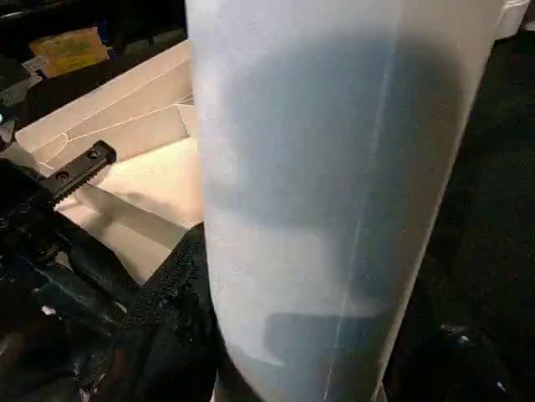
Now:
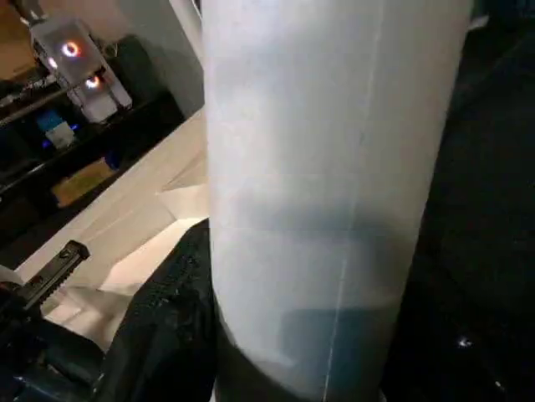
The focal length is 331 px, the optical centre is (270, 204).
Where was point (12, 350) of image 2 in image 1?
[35, 239]
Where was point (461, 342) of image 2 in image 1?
on the gripper
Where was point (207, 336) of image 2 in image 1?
on the gripper
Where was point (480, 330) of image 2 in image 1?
on the gripper
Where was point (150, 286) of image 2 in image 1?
on the gripper
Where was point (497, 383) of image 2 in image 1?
on the gripper
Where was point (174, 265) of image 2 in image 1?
on the gripper
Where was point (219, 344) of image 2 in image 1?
on the gripper
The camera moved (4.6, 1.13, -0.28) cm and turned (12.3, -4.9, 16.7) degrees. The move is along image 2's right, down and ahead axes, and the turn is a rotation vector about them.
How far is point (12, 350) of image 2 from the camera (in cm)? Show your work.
Same point in image 1: (35, 239)
Lens distortion: small
Without the rotation = (35, 239) rotated by (-12.3, 4.9, -16.7) degrees = (91, 373)
Shift in x = 91 - 12 = 79 px
Pixels from centre = 91 - 270 = -179 px
Depth = (focal length × move right - pixels from centre × move ahead) / shift = (331 × 4.6 - (-179) × (-0.28)) / 79 = (1522.6 - 50.12) / 79 = 1472.48 / 79 = 18.6 cm
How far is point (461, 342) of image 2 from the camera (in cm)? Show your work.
Same point in image 1: it moves with the camera, so can't triangulate
Depth ≈ 5.9 cm
